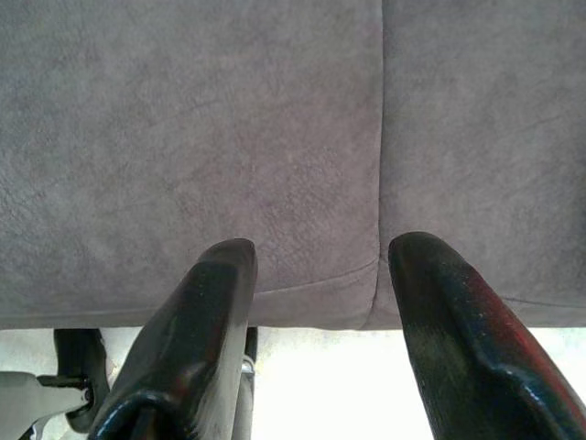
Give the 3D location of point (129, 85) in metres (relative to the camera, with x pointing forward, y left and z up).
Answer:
(0.217, 0.096, 0.075)

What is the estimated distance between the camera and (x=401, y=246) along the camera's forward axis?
9.5 centimetres

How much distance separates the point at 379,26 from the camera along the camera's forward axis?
251mm

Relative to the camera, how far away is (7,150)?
212 mm

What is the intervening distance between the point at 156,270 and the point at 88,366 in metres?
0.521

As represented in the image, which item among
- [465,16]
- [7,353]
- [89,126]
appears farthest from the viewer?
[7,353]

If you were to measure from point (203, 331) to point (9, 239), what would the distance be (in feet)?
0.725

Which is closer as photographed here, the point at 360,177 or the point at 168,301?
the point at 168,301

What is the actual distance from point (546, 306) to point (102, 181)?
1.057 feet

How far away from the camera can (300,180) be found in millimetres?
237

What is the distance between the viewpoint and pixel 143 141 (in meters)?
0.219

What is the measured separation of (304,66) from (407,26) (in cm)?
8.0

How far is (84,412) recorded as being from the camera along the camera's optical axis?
2.013 ft

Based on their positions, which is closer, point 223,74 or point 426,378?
point 426,378

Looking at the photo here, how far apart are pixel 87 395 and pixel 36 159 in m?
0.575

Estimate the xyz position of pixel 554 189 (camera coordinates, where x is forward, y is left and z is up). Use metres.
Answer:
(0.242, -0.171, 0.015)

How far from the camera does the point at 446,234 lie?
9.87 inches

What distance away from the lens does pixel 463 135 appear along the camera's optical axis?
0.800 feet

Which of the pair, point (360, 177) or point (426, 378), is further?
point (360, 177)

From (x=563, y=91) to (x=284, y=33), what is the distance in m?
0.184

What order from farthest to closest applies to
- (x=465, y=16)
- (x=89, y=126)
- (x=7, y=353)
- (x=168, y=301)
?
(x=7, y=353)
(x=465, y=16)
(x=89, y=126)
(x=168, y=301)

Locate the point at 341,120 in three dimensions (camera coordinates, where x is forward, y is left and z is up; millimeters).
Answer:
(241, -32, 60)

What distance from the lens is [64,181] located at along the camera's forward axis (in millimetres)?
216
